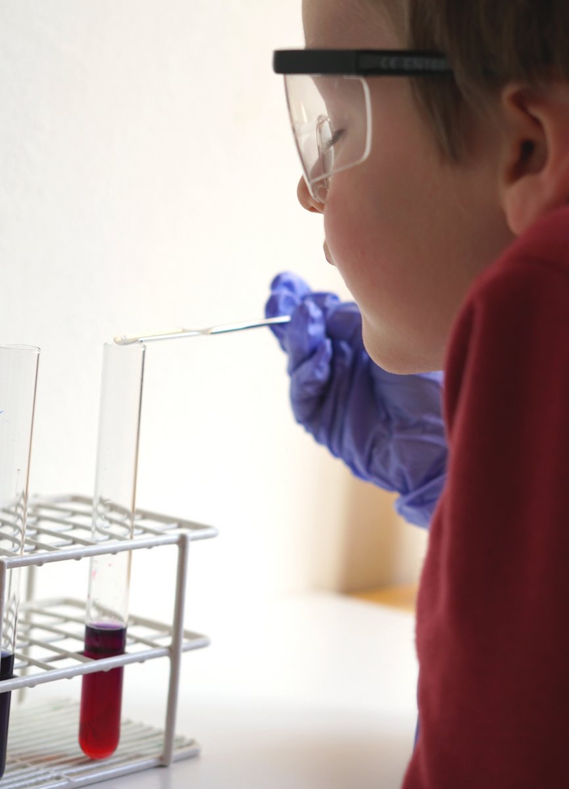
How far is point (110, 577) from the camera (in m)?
0.860
